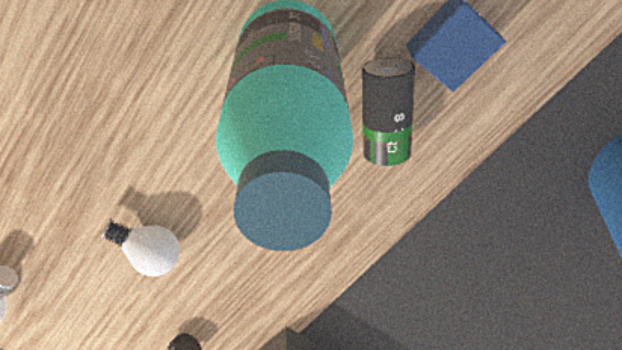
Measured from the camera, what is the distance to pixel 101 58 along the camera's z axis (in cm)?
28.9

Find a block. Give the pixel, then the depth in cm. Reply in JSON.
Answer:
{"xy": [455, 42], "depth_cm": 27.2}

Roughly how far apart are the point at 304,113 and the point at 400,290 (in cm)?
22.9

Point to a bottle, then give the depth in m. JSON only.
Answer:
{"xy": [284, 125], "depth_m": 0.183}

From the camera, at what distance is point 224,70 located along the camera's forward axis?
29.5 centimetres

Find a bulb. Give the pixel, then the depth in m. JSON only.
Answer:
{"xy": [145, 246], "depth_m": 0.324}

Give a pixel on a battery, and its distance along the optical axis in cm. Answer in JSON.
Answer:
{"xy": [387, 110], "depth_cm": 28.1}

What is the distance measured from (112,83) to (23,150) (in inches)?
2.81

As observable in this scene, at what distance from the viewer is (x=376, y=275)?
37.6cm

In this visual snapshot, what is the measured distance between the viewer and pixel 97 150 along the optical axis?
318mm

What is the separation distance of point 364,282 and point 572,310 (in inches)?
5.87

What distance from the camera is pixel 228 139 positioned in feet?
0.635

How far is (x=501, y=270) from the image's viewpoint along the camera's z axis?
0.376m

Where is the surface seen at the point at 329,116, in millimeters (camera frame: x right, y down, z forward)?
(6, -20, 193)

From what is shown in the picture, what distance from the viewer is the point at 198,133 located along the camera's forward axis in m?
0.314

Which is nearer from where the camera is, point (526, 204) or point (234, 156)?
point (234, 156)

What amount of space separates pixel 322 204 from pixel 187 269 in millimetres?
223

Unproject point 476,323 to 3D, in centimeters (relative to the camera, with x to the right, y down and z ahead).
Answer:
(11.8, 10.6, 40.3)

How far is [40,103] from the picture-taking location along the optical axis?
302 millimetres
